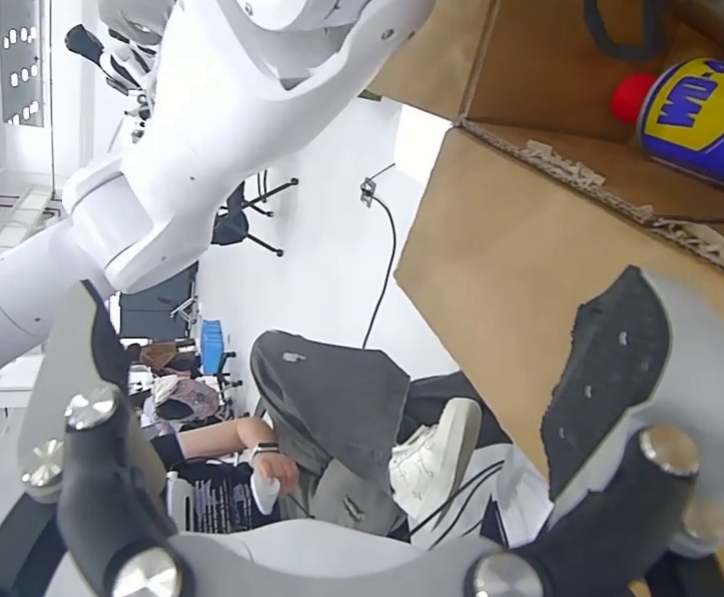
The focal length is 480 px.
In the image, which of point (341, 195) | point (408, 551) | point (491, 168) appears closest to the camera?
point (491, 168)

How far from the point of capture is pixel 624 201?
20.5cm

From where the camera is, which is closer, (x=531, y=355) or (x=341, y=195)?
(x=531, y=355)

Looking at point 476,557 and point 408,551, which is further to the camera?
point 408,551

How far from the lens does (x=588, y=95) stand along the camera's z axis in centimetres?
32.8

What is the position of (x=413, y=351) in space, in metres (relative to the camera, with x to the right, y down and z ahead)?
(0.175, 0.199, 1.799)

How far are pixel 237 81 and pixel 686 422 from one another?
221mm

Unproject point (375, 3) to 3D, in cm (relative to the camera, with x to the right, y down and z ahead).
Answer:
(0.5, -12.6, 19.6)

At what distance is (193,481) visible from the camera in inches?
42.76

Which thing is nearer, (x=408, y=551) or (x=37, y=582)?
(x=37, y=582)

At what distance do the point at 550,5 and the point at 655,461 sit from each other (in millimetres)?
307

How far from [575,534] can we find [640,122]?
11.75 inches

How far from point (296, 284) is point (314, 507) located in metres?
2.12

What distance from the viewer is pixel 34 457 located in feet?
0.27

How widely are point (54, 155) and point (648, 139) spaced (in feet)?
22.94

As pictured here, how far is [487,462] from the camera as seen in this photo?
0.87 m

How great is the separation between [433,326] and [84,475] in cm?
25.4

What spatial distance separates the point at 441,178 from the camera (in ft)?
1.04

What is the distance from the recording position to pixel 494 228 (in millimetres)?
267

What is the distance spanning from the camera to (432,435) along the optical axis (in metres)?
0.77

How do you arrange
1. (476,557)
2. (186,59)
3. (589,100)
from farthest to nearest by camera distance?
(589,100) → (186,59) → (476,557)

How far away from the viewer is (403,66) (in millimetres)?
360

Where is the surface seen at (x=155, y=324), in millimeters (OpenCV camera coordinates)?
(-2285, 294, 5198)
